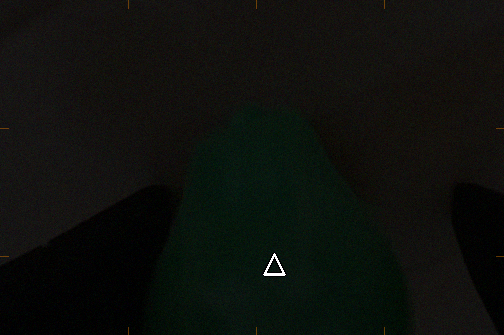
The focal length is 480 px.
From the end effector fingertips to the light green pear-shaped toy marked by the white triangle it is 3.6 cm.
